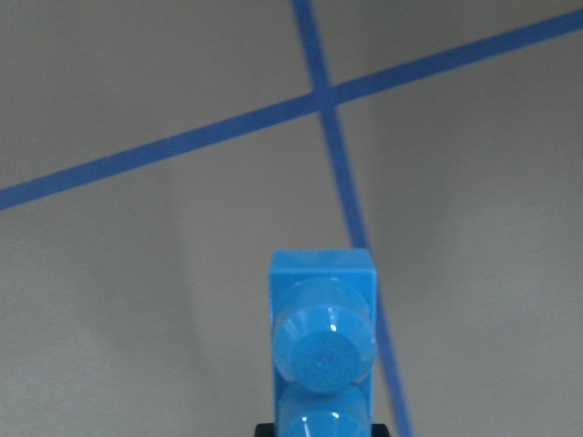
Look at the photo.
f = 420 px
Input: Would you say the blue tape grid lines seen at (x=328, y=93) lies more than 120 mm from where the camera is? Answer in JSON.
Output: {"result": true}
Input: Given 100 mm, is the surface at (x=8, y=418) nearer the camera than that? Answer in JSON.
Output: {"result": false}
Input: Given 500 mm, is the surface at (x=209, y=35) nearer the camera than that? Answer in JSON.
Output: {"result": true}
Input: Between the blue tape grid lines seen at (x=328, y=93) and the surface at (x=8, y=418), how far is it, in mm? Answer in JSON.
Output: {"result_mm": 267}
